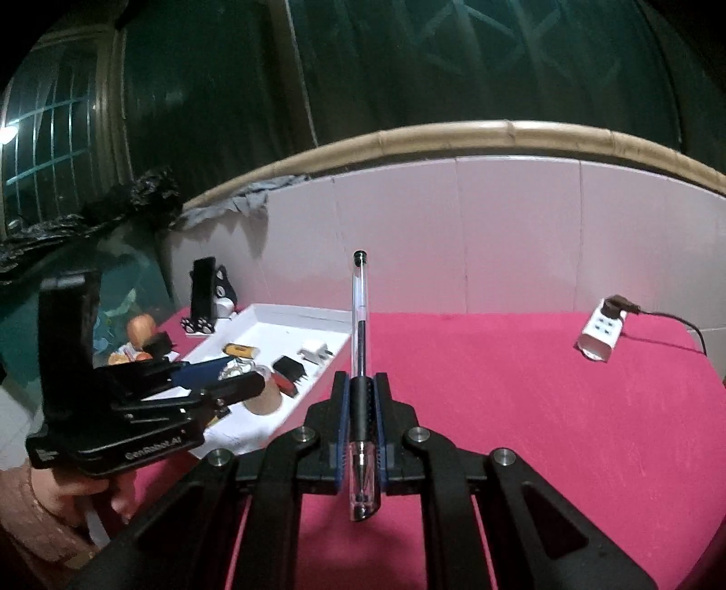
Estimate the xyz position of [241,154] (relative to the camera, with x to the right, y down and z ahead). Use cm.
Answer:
(-31.9, -41.0, 62.3)

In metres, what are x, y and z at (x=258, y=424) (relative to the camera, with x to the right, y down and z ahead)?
(-0.125, 0.145, 0.308)

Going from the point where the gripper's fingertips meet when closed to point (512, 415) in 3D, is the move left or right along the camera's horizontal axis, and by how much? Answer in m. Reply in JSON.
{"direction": "right", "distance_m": 0.159}

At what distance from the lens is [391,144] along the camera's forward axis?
0.383 metres

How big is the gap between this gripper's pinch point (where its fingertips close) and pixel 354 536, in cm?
16.1

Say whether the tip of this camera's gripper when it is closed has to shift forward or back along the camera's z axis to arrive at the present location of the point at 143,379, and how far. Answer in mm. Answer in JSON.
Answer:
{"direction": "forward", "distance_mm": 25}

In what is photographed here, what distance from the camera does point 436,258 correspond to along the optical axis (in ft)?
1.369

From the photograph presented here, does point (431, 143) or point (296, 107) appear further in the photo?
point (296, 107)

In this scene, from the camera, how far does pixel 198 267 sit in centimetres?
54.6

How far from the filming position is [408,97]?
0.468m

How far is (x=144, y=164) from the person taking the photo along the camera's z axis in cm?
74.8

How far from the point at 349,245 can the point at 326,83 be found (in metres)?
0.427

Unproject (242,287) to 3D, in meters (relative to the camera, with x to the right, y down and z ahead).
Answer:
(-0.265, -0.043, 0.595)

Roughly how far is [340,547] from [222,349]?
0.396 metres

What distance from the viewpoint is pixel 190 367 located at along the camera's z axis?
0.585ft

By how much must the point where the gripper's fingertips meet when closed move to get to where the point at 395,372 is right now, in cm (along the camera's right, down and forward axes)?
(4.4, 4.8, 22.4)

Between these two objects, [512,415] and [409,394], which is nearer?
[512,415]

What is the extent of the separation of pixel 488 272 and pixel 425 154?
20.9 centimetres

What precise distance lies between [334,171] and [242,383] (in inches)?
15.52

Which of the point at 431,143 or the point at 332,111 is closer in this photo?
the point at 431,143

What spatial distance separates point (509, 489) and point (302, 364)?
373 millimetres

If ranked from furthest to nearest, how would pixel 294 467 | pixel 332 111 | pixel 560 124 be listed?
1. pixel 332 111
2. pixel 560 124
3. pixel 294 467

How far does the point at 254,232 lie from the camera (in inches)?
20.20

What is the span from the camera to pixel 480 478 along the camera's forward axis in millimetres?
63

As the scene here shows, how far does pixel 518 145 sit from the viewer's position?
32.3 centimetres

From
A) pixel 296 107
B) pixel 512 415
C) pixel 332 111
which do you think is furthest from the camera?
pixel 332 111

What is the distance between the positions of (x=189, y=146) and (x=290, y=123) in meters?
0.438
